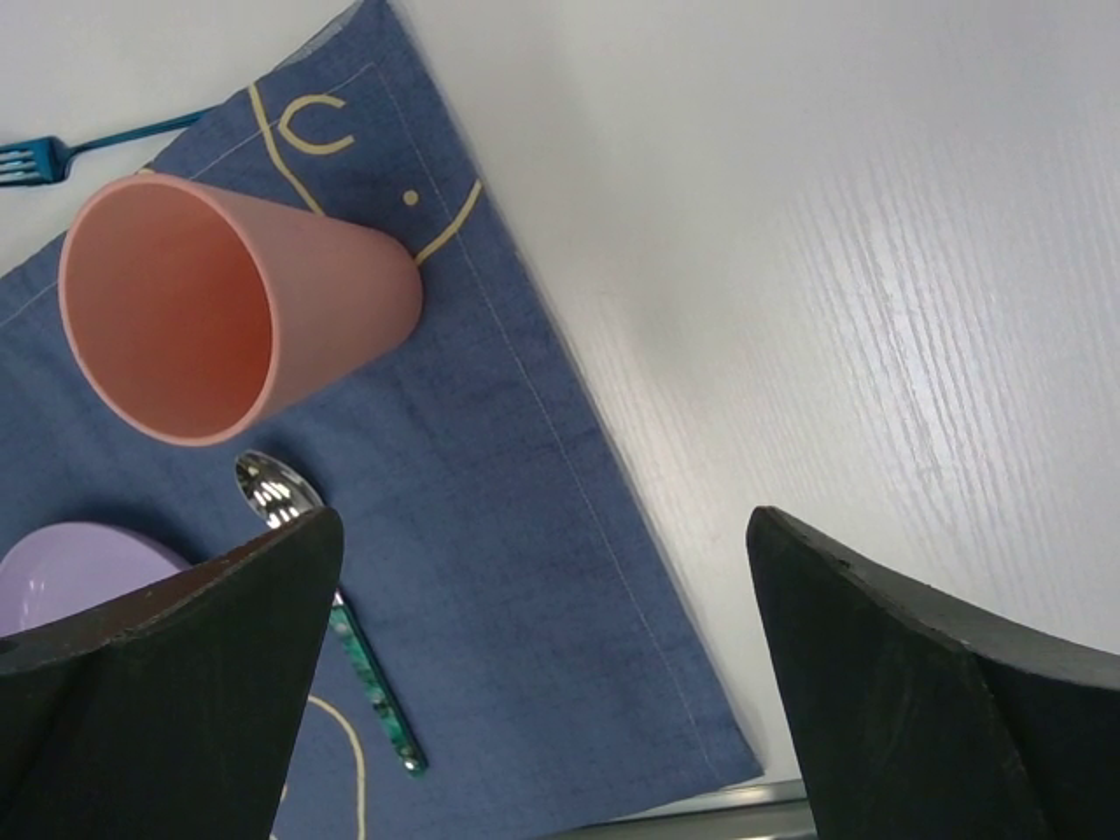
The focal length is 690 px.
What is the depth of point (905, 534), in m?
0.301
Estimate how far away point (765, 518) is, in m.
0.142
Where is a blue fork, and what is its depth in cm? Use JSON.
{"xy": [32, 161], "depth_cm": 37.1}
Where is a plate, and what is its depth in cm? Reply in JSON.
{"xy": [67, 567], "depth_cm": 42.4}
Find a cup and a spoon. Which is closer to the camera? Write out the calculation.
Cup: pixel (216, 305), depth: about 28.4 cm
Spoon: pixel (277, 494), depth: about 36.2 cm
Compare the depths: 28.4 < 36.2
Closer to the camera: cup
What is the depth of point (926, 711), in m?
0.079
